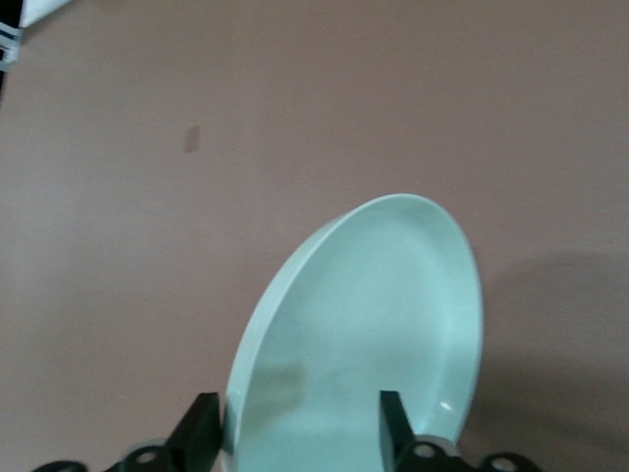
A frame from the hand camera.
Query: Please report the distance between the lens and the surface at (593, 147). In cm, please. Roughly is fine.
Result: It's roughly 23 cm from the lens.
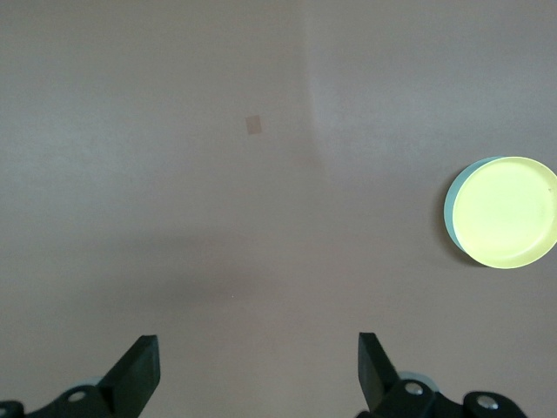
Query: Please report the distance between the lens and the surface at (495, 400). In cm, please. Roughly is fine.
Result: It's roughly 9 cm from the lens.
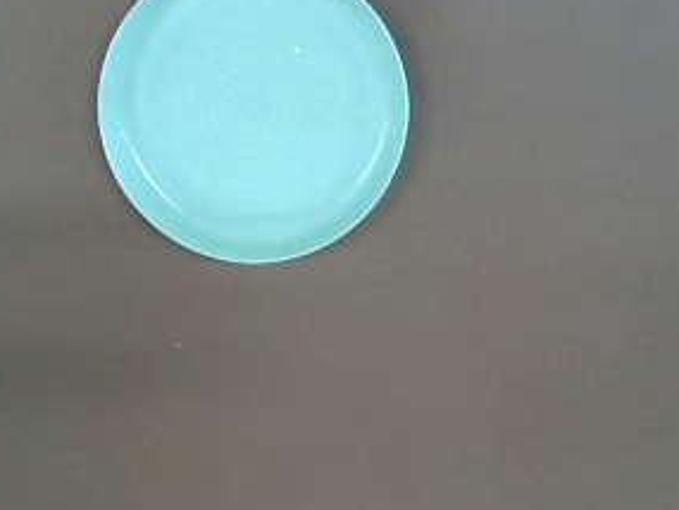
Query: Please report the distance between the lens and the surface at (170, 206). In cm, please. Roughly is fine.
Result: It's roughly 56 cm from the lens.
